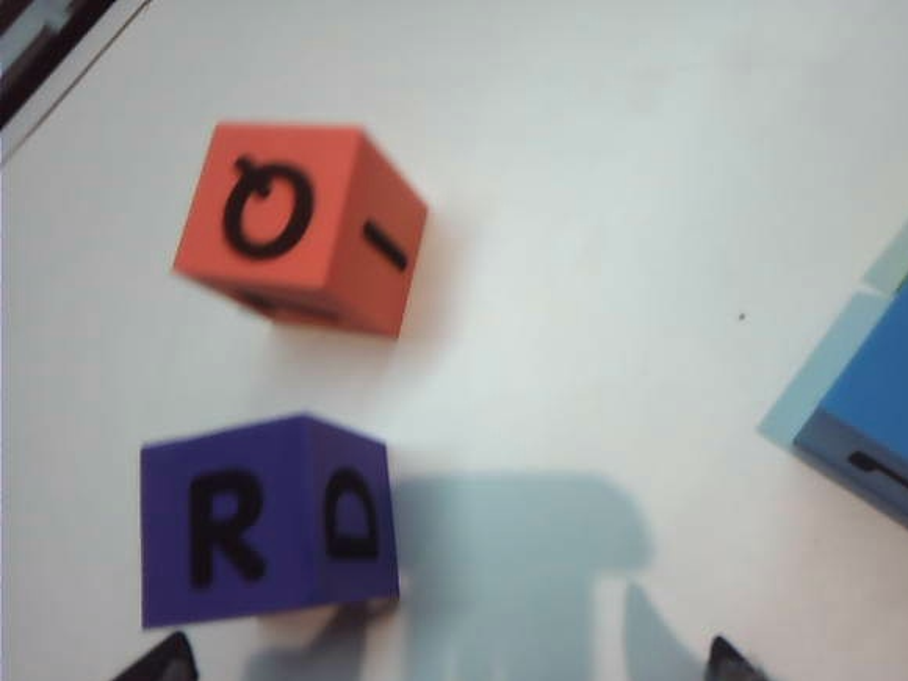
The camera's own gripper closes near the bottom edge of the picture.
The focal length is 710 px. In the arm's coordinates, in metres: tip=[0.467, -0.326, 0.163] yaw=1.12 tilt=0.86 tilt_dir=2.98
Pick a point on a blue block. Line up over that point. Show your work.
Blue block: pixel (905, 426)
Where the gripper would land: (608, 635)
Gap right in the picture: about 0.073 m
Gap up in the picture: about 0.046 m
Picture right, in the arm's axes = (cos(yaw), sin(yaw)) = (cos(1.12), sin(1.12)) = (0.436, 0.900)
Picture up, in the arm's axes = (-sin(yaw), cos(yaw)) = (-0.900, 0.436)
Move = gap right * picture right + gap up * picture up = 0.073 * (0.436, 0.900) + 0.046 * (-0.900, 0.436) = (-0.010, 0.086) m
Target = tip + move = (0.467, -0.326) + (-0.010, 0.086) = (0.457, -0.240) m
Distance to move = sqrt((-0.010)^2 + 0.086^2) = 0.087 m
Lined up to begin with (within 0.02 m)? 0.087 >= 0.02, so no
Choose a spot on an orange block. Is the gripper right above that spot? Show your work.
Orange block: pixel (304, 226)
Where the gripper would land: (608, 635)
Gap right in the picture: about -0.072 m
Gap up in the picture: about 0.108 m
Picture right, in the arm's axes = (cos(yaw), sin(yaw)) = (cos(1.12), sin(1.12)) = (0.436, 0.900)
Picture up, in the arm's axes = (-sin(yaw), cos(yaw)) = (-0.900, 0.436)
Move = gap right * picture right + gap up * picture up = -0.072 * (0.436, 0.900) + 0.108 * (-0.900, 0.436) = (-0.129, -0.018) m
Target = tip + move = (0.467, -0.326) + (-0.129, -0.018) = (0.338, -0.344) m
Distance to move = sqrt((-0.129)^2 + (-0.018)^2) = 0.130 m
Lined up (within 0.02 m)? 0.130 >= 0.02, so no
